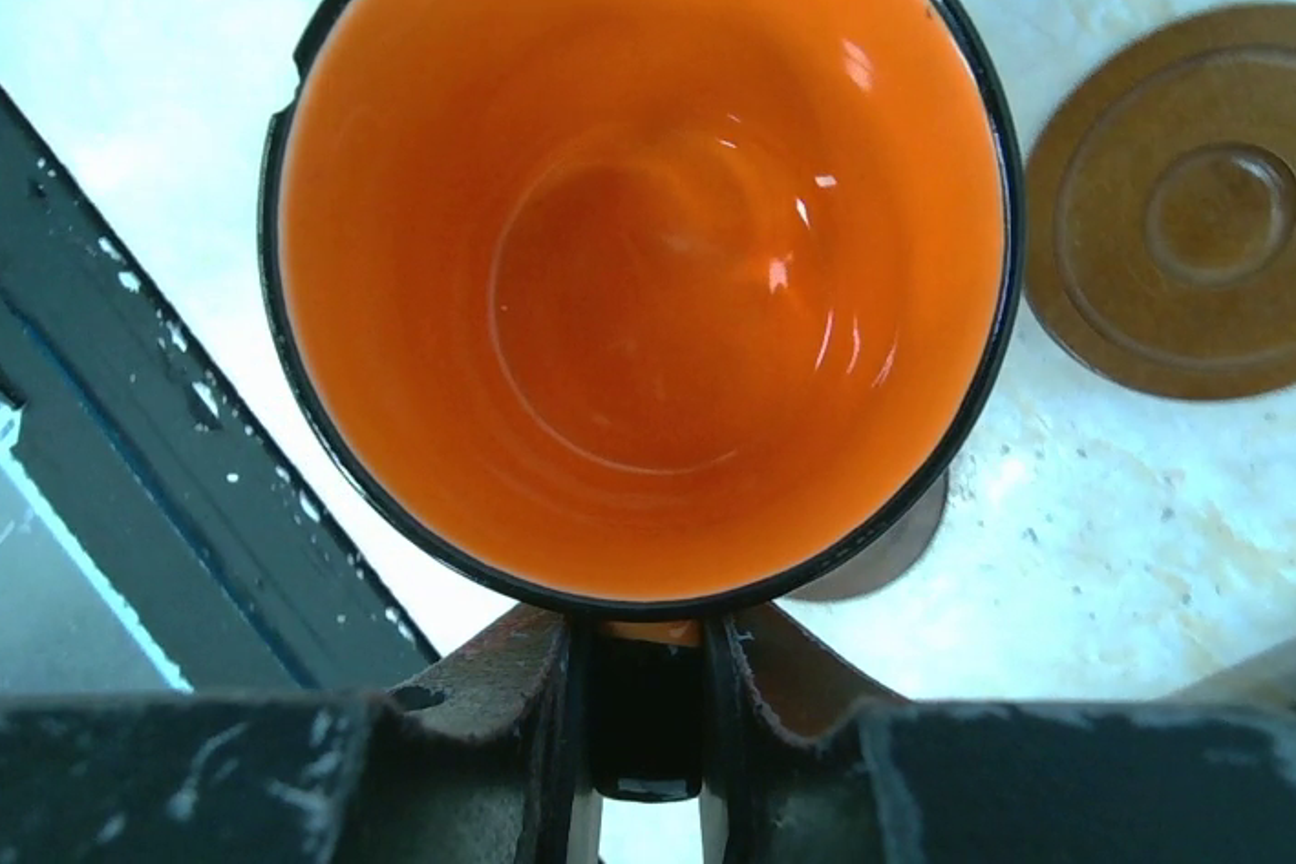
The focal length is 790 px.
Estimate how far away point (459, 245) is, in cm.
13.0
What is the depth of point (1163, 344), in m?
0.233
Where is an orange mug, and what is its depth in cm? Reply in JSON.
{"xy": [631, 280], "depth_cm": 15.3}
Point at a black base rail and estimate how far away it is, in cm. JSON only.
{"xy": [83, 446], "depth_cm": 35.6}
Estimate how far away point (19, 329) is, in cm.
35.5
